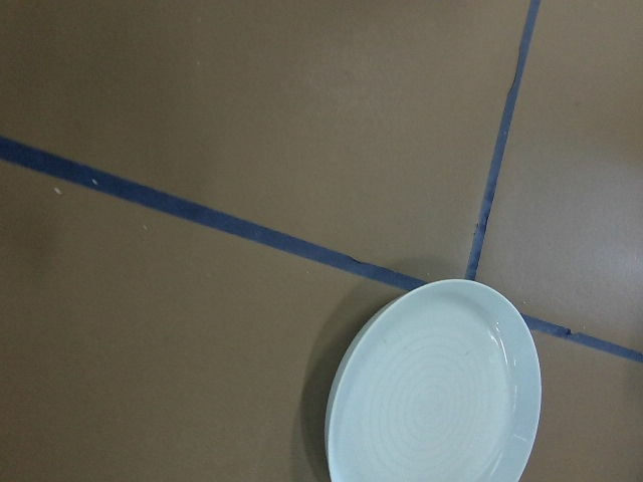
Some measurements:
Query: Does this frame include the plate?
Result: Yes.
Query: Estimate the camera's range to the spot at (161,366). I need it in millimeters. Tell me briefly.
Result: Looks like 247 millimeters.
